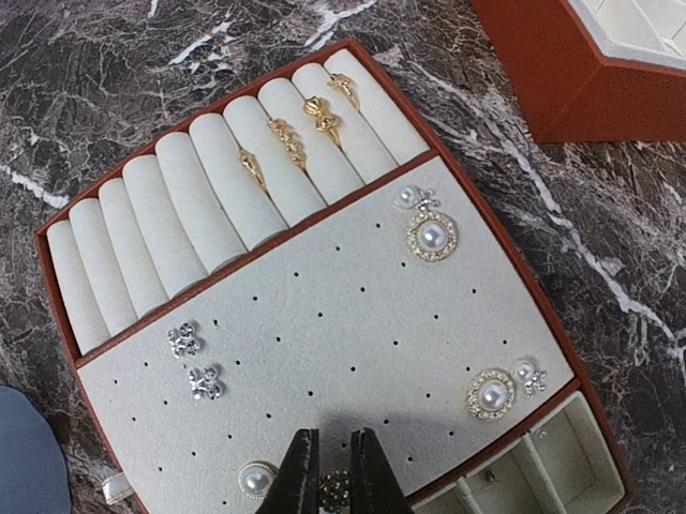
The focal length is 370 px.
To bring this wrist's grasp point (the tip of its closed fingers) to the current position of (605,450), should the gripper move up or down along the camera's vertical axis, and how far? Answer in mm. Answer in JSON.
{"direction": "down", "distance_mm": 17}

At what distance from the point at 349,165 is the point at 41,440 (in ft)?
0.57

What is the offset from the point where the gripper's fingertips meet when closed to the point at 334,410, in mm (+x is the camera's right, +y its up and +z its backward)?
(0, 8, -7)

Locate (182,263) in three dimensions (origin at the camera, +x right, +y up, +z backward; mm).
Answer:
(-49, -2, -112)

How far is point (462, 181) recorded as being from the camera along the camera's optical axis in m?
0.11

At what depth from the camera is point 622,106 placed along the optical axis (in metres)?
0.11

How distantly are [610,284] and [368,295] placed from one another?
10.9 cm

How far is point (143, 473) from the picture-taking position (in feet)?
0.32

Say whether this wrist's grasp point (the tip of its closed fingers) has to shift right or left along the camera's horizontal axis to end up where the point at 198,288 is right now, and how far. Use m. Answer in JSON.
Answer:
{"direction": "left", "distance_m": 0.043}

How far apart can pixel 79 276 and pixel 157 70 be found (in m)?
0.12

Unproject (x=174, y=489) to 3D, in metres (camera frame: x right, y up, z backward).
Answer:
(-0.051, -0.075, -0.095)

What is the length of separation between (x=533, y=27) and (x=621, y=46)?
0.143ft

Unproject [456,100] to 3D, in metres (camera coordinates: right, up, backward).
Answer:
(0.054, 0.070, -0.146)

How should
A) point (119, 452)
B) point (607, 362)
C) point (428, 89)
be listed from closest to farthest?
point (119, 452)
point (607, 362)
point (428, 89)

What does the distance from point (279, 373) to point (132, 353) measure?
0.164 feet

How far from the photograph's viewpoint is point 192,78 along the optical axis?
0.16 meters

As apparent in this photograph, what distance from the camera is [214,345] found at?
10.5cm

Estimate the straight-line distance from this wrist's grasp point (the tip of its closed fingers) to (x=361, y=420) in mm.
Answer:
11

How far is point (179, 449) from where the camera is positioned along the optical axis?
0.322 ft

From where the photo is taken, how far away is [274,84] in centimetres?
12.6

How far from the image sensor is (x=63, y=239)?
0.388 feet

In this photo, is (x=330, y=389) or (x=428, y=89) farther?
(x=428, y=89)

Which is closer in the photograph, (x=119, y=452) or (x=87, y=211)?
(x=119, y=452)

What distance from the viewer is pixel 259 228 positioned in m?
0.12

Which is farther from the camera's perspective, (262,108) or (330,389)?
(262,108)

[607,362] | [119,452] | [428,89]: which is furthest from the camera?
[428,89]

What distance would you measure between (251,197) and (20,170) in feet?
0.52
